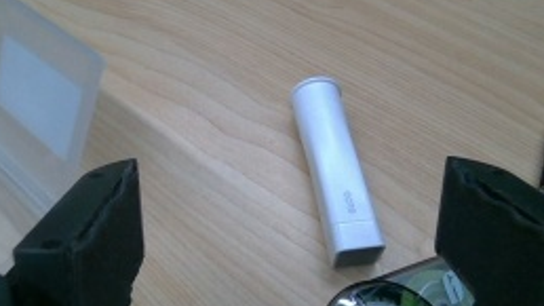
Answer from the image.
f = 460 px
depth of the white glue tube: 18cm
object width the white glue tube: 2cm
